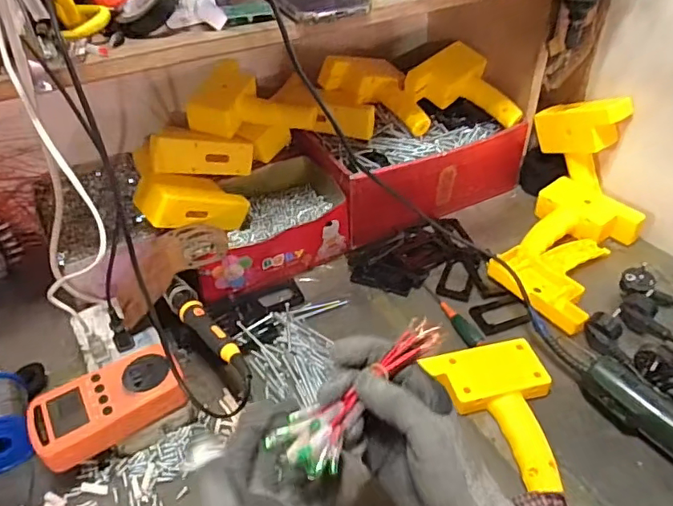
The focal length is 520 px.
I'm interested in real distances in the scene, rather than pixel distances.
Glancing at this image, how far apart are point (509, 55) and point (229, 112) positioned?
424mm

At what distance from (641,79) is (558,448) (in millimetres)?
471

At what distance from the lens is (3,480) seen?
481 mm

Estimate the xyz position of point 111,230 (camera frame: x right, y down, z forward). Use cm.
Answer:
(-29.0, -3.0, 67.3)

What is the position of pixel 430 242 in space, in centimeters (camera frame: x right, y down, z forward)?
(12.5, -1.3, 68.7)

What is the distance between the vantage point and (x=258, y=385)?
542 mm

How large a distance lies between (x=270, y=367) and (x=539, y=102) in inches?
20.65

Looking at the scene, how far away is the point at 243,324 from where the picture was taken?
1.941ft

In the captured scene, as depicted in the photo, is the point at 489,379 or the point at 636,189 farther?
the point at 636,189

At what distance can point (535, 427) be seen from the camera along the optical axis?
482mm

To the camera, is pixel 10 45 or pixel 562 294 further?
pixel 562 294

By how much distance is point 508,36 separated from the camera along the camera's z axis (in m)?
0.746

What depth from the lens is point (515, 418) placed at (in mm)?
490

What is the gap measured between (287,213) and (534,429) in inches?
16.19

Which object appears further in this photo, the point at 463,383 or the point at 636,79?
the point at 636,79

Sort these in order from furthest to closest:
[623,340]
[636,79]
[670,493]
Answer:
[636,79] → [623,340] → [670,493]

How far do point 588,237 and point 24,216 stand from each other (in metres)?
0.756

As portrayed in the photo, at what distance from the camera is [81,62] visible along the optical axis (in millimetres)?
436

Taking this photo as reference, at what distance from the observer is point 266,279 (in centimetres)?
64.9

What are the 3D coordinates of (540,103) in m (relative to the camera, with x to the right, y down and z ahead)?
(0.293, -0.215, 0.734)

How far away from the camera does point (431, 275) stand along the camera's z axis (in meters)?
0.668

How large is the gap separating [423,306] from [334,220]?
0.152 meters

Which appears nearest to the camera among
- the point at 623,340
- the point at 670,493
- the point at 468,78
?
the point at 670,493
